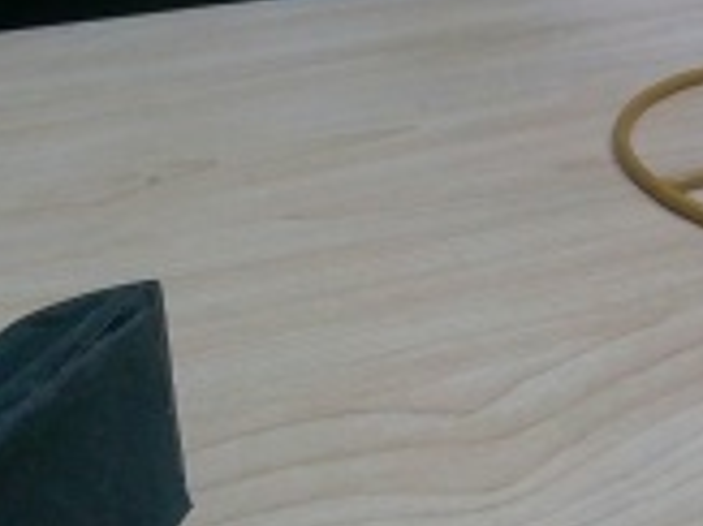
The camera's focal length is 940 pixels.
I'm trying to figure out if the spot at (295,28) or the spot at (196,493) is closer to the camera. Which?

The spot at (196,493)

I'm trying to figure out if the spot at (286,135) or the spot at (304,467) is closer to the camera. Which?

The spot at (304,467)

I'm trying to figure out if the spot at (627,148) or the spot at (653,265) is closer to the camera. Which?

The spot at (653,265)

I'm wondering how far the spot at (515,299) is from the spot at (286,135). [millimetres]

Roughly 141 mm

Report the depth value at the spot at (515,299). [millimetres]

Roughly 248 mm

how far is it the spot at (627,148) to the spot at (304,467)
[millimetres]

Roughly 171 mm

